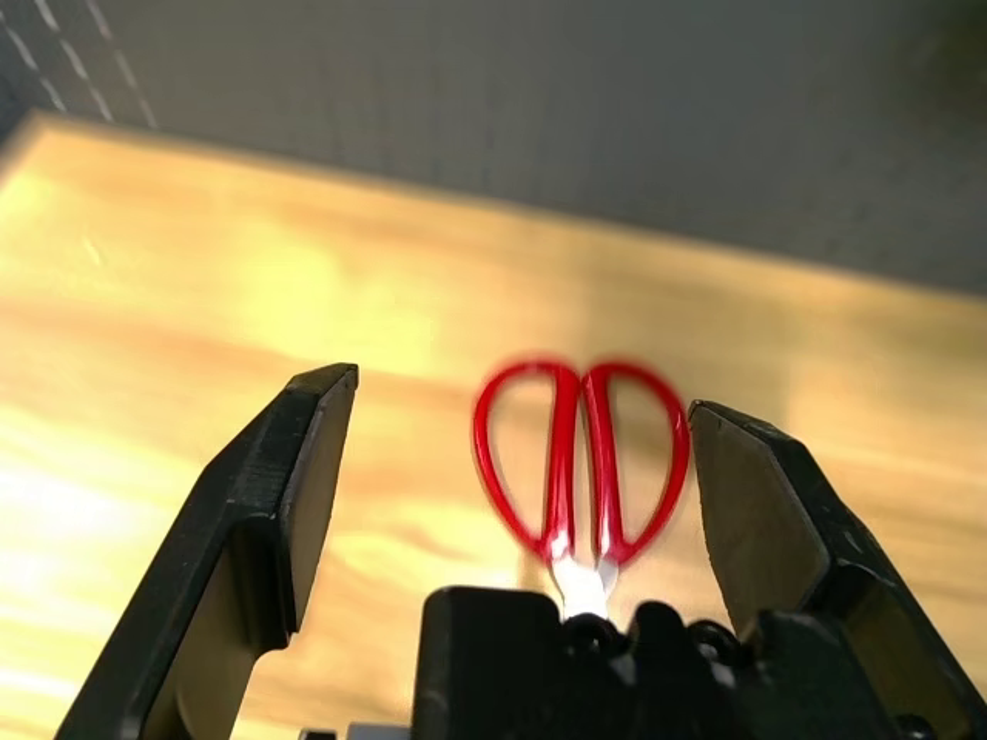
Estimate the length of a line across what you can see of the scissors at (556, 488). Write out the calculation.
Real size ≈ 7.3 cm
Endpoints: (486, 488), (680, 488)
Size in the image = 680 - 486 = 194 px
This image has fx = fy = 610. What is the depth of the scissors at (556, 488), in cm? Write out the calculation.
Depth = focal length × real size / size in the image = 610 × 7.3 / 194 = 23.0 cm
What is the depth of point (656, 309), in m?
0.27
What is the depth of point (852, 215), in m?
0.26
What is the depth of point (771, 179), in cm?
25.3
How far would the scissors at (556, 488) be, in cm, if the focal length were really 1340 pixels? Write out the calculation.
Depth = focal length × real size / size in the image = 1340 × 7.3 / 194 = 50.4 cm
